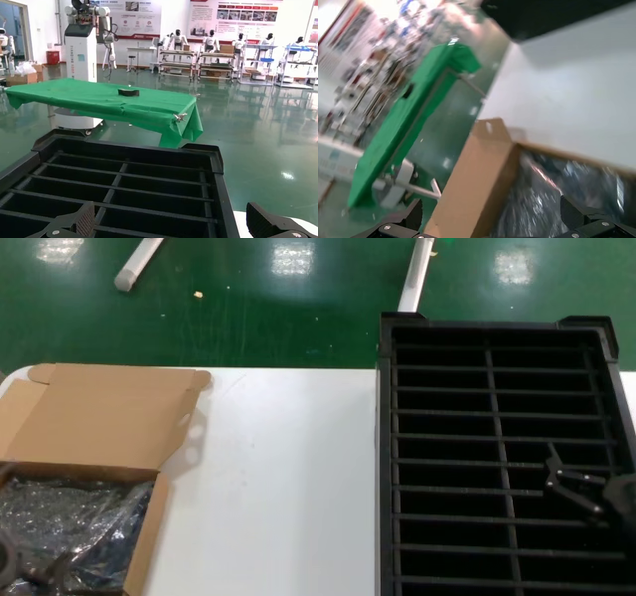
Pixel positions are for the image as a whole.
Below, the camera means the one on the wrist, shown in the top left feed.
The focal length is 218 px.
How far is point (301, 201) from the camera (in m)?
1.643
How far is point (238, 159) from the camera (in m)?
2.213
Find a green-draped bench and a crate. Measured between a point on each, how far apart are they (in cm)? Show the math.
Green-draped bench: at (108, 102), depth ≈ 120.4 cm
Crate: at (125, 177), depth ≈ 36.1 cm
Offset in the image plane ≈ 27.4 cm
Depth offset = 120.4 - 36.1 = 84.3 cm
Total distance = sqrt(offset in the image plane^2 + depth offset^2) = sqrt(27.4^2 + 84.3^2) = 88.6 cm
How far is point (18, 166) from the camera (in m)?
0.329
